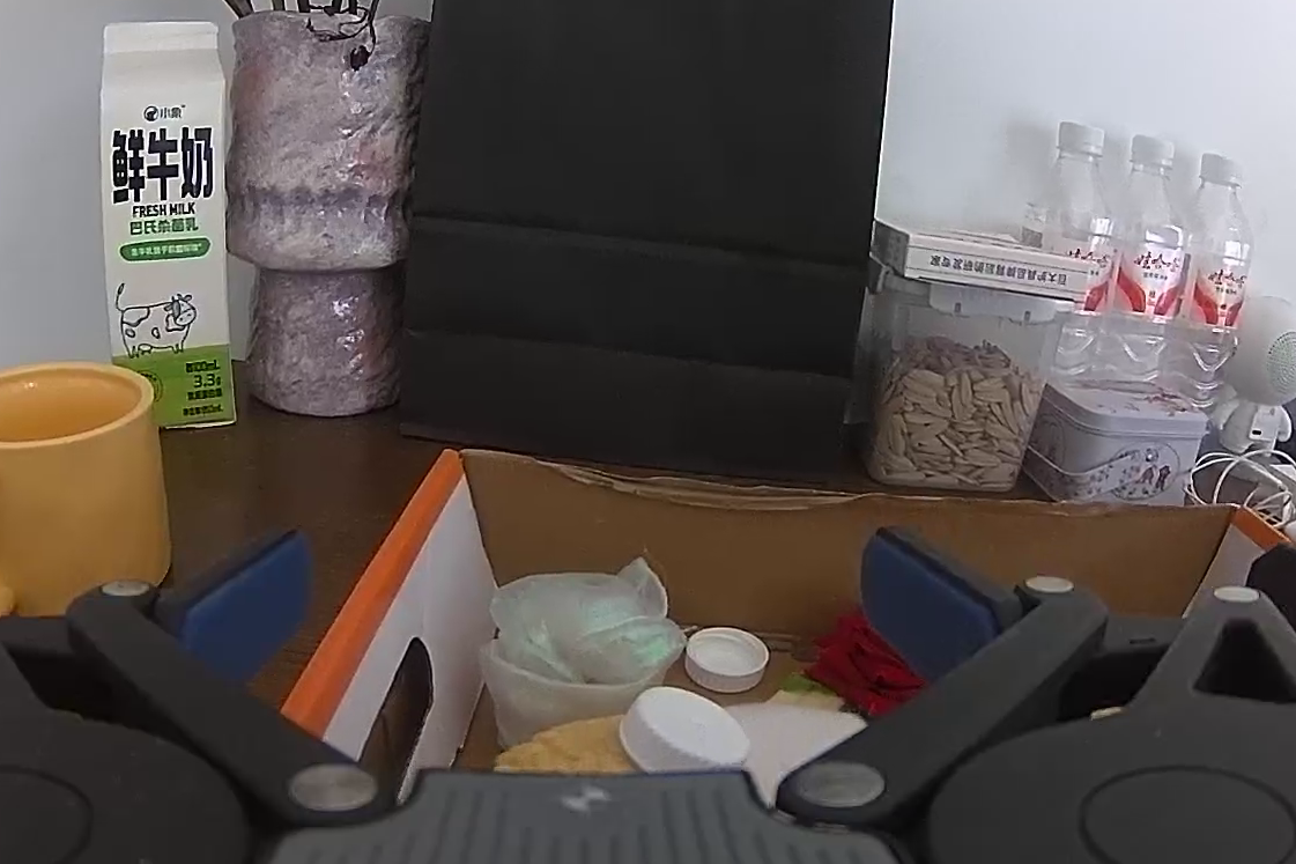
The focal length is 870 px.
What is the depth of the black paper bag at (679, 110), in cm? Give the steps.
True span ~ 24.9 cm
Edge pixels: (425, 81), (880, 133)
Span in pixels = sqrt((880 - 425)**2 + (133 - 81)**2) = 458 px
Distance = focal length * true span / span in pixels = 870 * 24.9 / 458 = 47.3 cm
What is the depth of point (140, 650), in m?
0.077
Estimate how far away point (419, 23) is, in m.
0.475
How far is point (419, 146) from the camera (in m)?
0.470
